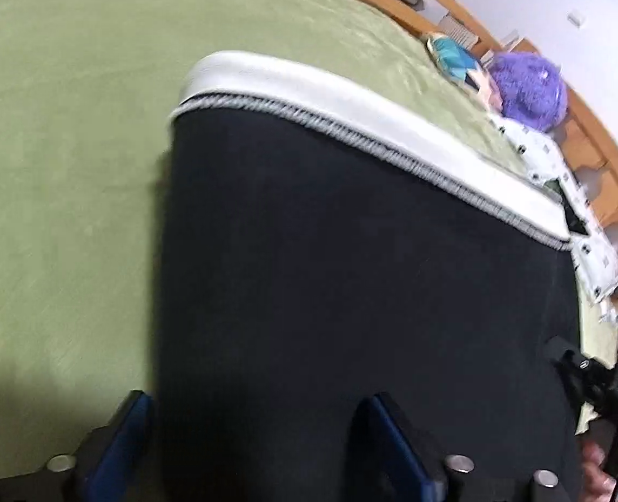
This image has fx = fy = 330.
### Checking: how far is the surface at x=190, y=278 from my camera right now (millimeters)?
117 millimeters

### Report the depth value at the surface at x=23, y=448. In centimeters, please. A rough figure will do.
6 centimeters

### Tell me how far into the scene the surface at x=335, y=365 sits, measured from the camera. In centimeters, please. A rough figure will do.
12 centimeters

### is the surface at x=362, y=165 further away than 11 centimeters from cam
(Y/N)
Y

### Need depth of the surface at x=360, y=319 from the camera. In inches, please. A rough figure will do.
5 inches

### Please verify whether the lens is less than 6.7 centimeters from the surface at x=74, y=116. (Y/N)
N

